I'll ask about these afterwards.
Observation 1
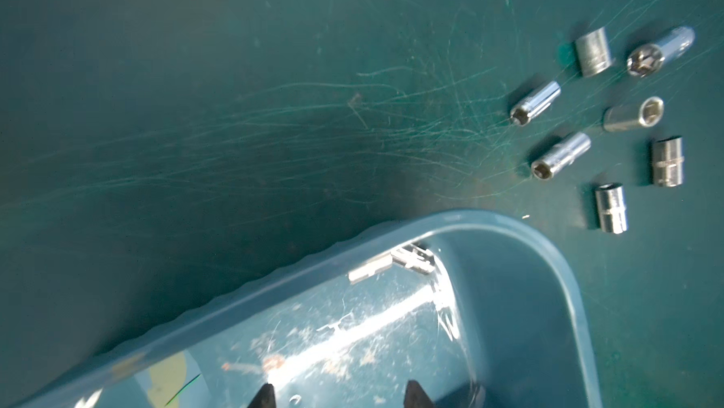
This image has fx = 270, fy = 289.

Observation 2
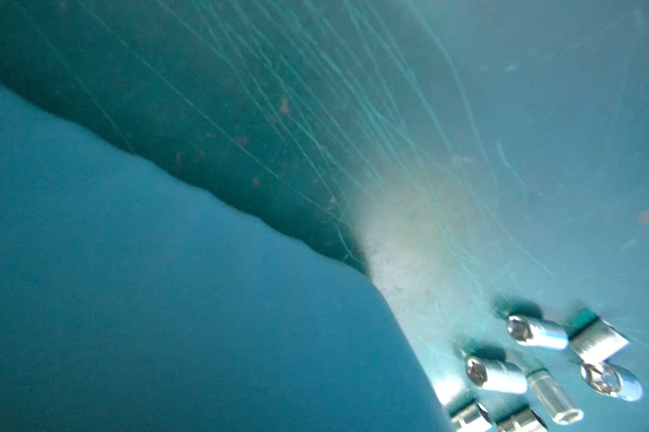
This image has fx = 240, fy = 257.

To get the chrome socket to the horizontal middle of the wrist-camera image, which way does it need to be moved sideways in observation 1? left
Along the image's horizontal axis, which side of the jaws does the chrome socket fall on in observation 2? right
